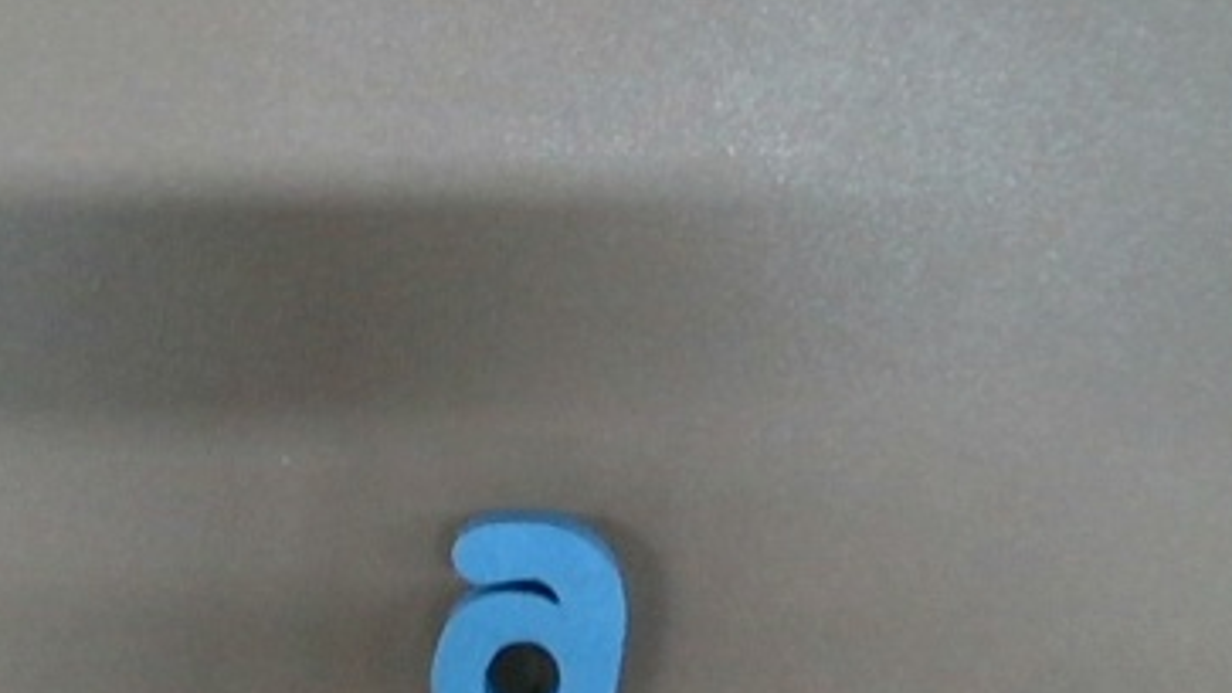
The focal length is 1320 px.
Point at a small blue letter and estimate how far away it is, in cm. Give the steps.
Pixel: (541, 609)
Opposite edges: (444, 630), (619, 658)
Size in the image = √((619 - 444)² + (658 - 630)²) = 177 px
True size ≈ 2.3 cm
Distance from the camera = focal length · true size / size in the image = 1320 · 2.3 / 177 = 17.2 cm
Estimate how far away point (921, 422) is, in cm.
17.0
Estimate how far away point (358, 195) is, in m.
0.170
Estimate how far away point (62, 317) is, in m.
0.172
